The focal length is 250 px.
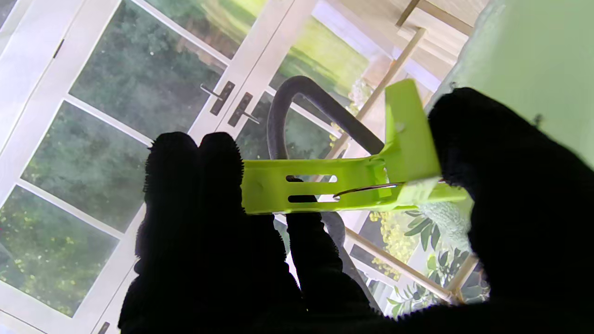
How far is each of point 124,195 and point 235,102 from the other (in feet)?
0.922

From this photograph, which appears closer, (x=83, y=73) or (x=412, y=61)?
(x=83, y=73)

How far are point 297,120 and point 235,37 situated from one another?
205 mm

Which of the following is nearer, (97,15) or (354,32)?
(97,15)

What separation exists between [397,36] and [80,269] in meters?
0.756

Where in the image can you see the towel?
(524, 60)

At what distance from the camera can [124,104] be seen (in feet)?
1.559

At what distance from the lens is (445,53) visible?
436 millimetres

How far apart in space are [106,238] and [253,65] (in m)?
0.445

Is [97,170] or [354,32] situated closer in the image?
[97,170]

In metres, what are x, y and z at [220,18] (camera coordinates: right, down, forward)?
(-0.131, -0.291, 0.492)

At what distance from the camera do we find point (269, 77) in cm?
51.8

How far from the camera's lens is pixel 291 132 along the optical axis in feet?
1.734

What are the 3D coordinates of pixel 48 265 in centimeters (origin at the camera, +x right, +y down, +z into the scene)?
(-45.3, 18.4, 47.3)

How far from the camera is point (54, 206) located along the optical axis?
467 millimetres

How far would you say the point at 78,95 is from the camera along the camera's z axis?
46.0cm

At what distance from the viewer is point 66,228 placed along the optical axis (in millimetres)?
474

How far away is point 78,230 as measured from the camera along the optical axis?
47.7 cm
